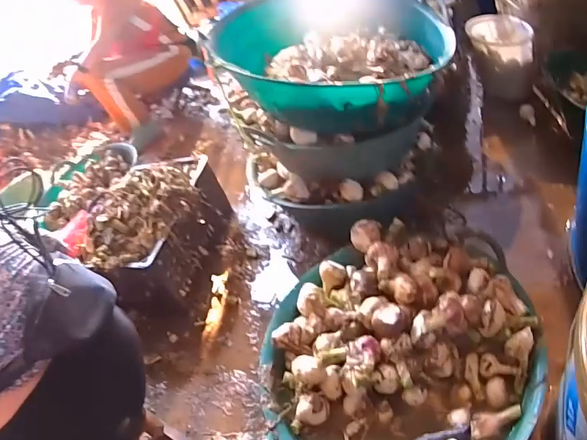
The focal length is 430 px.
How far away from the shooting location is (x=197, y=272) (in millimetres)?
1132

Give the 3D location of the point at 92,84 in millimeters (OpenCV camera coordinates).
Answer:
(-811, -610, 1610)

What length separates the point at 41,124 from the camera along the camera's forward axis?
6.959 feet

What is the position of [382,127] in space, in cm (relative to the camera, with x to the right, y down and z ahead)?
(18.7, -18.4, 83.3)

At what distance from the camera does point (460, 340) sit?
679 millimetres

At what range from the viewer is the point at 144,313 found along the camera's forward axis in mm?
1107

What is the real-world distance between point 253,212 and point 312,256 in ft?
0.851

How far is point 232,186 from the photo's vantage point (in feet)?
4.747

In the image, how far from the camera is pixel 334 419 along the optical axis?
0.672 m

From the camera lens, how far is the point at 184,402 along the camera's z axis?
897mm

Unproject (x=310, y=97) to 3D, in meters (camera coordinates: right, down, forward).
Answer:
(0.039, -0.218, 0.750)

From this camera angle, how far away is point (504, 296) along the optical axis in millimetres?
676

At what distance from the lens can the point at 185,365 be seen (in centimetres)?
97.4
